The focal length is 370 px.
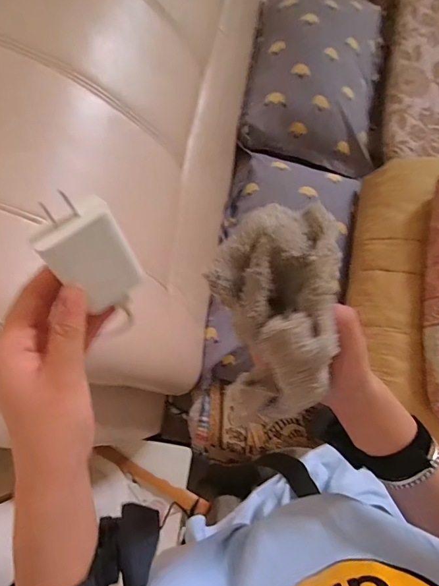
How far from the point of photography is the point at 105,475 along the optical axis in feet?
2.818

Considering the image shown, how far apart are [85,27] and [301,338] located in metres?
0.594

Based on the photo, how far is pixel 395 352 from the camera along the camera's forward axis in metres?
0.759

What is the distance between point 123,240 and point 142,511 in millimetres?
204

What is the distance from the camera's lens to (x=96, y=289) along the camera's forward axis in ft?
0.750

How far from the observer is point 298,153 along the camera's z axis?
1082 millimetres

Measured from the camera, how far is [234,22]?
92.1 centimetres

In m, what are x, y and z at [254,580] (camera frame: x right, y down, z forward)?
(0.029, 0.238, 0.298)

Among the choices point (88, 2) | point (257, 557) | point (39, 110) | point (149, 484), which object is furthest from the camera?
point (149, 484)

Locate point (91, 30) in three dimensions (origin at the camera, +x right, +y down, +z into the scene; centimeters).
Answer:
(-18.9, -38.6, 57.0)

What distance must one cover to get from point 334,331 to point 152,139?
0.499m

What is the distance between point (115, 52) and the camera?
584mm

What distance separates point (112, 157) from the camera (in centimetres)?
56.8

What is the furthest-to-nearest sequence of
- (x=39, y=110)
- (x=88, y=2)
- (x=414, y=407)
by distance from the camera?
1. (x=414, y=407)
2. (x=88, y=2)
3. (x=39, y=110)

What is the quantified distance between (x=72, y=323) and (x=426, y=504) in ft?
1.061

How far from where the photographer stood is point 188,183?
2.382 ft

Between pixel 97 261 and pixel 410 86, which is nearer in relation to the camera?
pixel 97 261

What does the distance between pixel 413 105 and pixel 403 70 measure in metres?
0.145

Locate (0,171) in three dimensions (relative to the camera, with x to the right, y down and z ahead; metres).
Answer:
(-0.273, -0.150, 0.473)

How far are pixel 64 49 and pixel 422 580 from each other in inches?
27.82

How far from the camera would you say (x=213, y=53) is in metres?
0.833

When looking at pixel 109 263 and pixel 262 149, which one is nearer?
pixel 109 263
